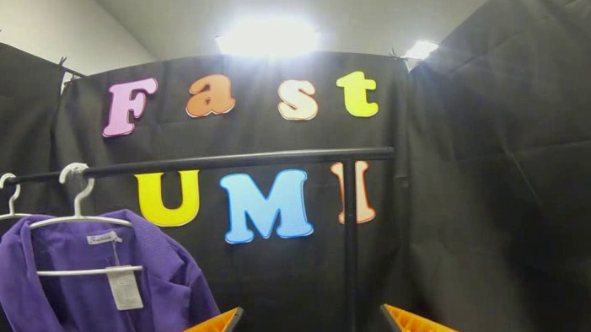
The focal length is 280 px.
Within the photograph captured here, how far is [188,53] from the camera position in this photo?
319.9 cm

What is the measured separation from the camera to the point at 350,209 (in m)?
0.34

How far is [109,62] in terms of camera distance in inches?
77.03

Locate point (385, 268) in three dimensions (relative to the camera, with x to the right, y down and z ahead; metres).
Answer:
(0.435, 0.557, 1.156)

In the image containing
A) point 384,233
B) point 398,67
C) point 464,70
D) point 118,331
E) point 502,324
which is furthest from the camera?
point 398,67

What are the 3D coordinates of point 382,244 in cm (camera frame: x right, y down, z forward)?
(40.9, 41.8, 116.7)

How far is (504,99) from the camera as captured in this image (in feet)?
2.05

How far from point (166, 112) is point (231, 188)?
0.56m

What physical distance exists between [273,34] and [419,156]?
2.72m

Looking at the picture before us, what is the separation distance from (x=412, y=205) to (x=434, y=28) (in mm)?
2936

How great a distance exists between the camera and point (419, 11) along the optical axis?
234.2 cm

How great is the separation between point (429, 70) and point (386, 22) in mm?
2168

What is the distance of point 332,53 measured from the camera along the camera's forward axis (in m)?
1.35

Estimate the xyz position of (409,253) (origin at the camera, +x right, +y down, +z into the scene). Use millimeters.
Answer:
(501, 430, 1048)

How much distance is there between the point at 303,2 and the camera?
234.5cm

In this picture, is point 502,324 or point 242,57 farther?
point 242,57

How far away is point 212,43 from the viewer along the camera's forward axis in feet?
10.04

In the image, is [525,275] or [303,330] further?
[303,330]

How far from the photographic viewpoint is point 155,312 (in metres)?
0.34

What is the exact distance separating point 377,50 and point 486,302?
368.6cm

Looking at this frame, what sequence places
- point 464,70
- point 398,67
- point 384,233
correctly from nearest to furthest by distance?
1. point 464,70
2. point 384,233
3. point 398,67

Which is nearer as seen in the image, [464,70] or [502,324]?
[502,324]

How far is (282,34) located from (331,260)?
3.03 metres
